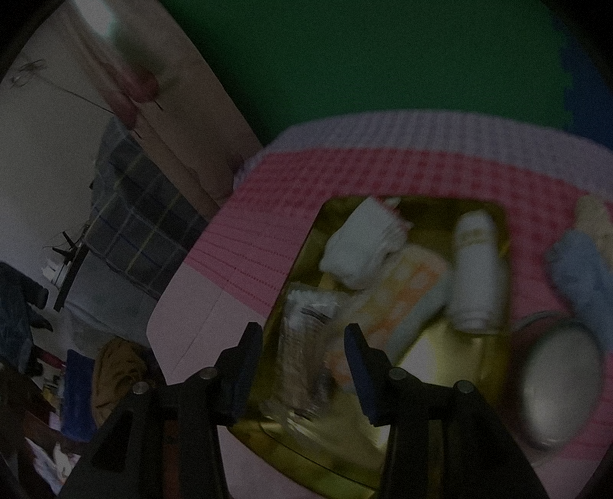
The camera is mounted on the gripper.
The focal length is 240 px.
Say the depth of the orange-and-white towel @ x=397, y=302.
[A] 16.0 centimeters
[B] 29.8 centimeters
A
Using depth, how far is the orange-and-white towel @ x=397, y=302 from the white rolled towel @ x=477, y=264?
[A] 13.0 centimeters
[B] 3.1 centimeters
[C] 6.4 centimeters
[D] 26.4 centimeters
C
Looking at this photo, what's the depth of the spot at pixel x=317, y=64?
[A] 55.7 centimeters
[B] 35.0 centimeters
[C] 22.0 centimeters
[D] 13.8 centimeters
B
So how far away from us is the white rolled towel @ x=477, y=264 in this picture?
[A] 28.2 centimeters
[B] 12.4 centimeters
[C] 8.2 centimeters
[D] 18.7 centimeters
B
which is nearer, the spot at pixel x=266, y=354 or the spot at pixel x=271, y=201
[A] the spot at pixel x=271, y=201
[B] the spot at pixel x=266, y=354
B
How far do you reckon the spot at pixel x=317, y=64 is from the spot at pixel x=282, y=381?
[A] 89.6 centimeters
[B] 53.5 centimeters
B
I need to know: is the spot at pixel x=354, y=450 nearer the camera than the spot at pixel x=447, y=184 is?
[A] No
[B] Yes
B
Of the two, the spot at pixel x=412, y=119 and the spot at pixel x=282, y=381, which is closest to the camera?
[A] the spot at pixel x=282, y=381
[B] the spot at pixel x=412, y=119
A
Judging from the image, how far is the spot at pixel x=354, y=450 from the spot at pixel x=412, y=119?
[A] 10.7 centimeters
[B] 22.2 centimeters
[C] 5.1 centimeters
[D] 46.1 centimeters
D
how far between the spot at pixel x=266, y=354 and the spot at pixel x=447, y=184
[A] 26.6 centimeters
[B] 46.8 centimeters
A
